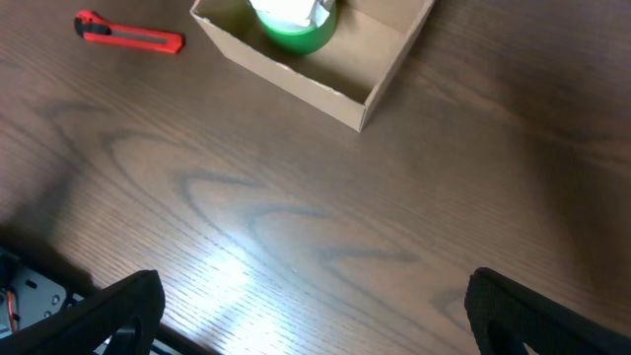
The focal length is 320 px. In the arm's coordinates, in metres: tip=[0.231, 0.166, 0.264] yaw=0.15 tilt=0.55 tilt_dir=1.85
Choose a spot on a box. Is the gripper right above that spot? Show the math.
Box: pixel (338, 78)
Spot straight below the gripper: (332, 234)
Gap right in the picture ≈ 0.008 m
Gap up in the picture ≈ 0.182 m
Picture right, in the arm's axes = (cos(yaw), sin(yaw)) = (cos(0.15), sin(0.15)) = (0.989, 0.149)
Picture up, in the arm's axes = (-sin(yaw), cos(yaw)) = (-0.149, 0.989)
Move = gap right × picture right + gap up × picture up = 0.008 × (0.989, 0.149) + 0.182 × (-0.149, 0.989) = (-0.019, 0.181) m
Goal = tip + move = (0.231, 0.166) + (-0.019, 0.181) = (0.212, 0.347) m
Length of the move = √((-0.019)² + 0.181²) = 0.182 m
Lined up (within 0.02 m)? 0.182 ≥ 0.02, so no
